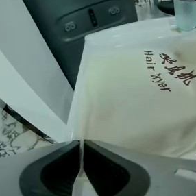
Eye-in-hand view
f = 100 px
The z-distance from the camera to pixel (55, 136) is 61.0 centimeters.
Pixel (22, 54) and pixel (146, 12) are 365.9 centimeters apart.
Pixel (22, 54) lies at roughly 26.3 centimeters from the camera.
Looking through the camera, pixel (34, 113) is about 41.4 centimeters away.
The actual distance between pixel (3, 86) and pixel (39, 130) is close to 45.8 centimeters.
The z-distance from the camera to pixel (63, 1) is 32.0 centimeters.
